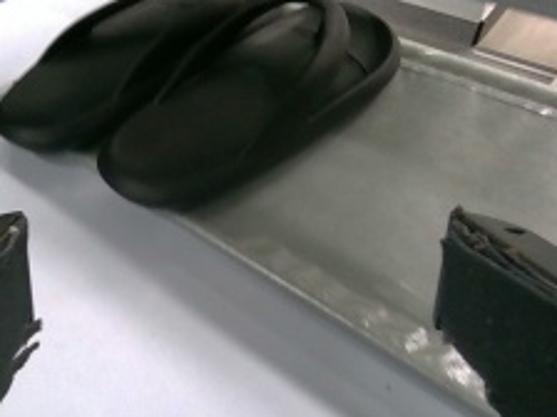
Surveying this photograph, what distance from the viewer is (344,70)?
39.0 cm

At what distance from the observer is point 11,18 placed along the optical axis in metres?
0.494

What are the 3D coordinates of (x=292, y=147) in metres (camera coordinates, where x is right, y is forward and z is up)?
(0.007, 0.356, 0.039)

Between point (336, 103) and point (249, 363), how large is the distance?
0.189 meters

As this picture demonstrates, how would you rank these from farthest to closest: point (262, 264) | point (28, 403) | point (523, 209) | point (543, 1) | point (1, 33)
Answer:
point (1, 33) > point (523, 209) > point (262, 264) > point (28, 403) > point (543, 1)

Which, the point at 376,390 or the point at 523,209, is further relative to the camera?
the point at 523,209

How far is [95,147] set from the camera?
1.189 ft

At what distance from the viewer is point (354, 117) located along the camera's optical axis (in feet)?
1.324

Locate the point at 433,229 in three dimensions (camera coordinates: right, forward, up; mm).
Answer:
(88, 335, -12)

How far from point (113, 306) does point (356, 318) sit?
0.430ft

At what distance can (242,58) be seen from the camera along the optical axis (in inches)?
15.47

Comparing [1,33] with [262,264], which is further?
[1,33]

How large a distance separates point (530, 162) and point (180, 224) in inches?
9.02

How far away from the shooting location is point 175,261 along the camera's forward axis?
312 mm

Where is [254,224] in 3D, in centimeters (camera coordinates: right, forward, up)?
(-1.6, 33.0, -1.0)

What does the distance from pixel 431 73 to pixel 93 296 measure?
0.306 m

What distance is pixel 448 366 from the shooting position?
0.276m

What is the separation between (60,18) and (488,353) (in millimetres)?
514

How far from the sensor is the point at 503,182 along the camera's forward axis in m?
0.365

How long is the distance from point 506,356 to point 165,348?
0.708ft

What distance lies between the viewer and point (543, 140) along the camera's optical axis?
39.3cm

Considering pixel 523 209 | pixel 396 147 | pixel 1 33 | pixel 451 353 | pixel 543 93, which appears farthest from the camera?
pixel 1 33

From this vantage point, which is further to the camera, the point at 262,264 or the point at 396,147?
the point at 396,147
